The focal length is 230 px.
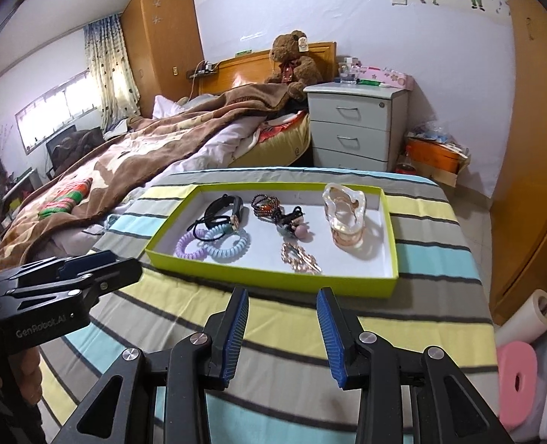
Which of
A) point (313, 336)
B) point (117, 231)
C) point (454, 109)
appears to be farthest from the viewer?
point (454, 109)

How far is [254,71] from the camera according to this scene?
1513 millimetres

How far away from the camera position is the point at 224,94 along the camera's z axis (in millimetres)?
1220

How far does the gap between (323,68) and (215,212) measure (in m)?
1.25

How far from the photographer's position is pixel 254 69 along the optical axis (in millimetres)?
1499

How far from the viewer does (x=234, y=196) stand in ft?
1.09

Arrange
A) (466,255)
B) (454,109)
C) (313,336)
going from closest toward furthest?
(313,336), (466,255), (454,109)

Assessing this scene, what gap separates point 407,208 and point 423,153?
2.949 feet

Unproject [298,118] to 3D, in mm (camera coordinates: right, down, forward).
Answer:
(120, -503, 1048)

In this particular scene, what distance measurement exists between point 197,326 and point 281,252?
0.401ft

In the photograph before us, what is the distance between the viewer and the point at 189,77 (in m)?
1.84

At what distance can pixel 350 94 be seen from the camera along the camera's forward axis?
32.29 inches

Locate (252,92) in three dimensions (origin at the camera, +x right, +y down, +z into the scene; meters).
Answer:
(-0.114, -0.671, 1.070)

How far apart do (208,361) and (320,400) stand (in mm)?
121

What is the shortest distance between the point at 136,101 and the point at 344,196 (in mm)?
2837

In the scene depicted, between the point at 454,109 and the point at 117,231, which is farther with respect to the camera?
the point at 454,109

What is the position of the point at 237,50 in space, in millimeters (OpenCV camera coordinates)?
(-315, -1471, 1574)

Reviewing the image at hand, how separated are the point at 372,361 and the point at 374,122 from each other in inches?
38.14

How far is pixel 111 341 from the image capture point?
186mm

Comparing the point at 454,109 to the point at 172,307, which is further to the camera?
the point at 454,109

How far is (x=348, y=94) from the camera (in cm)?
82.4

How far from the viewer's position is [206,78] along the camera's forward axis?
6.057 ft

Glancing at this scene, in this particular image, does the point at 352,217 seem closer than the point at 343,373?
No
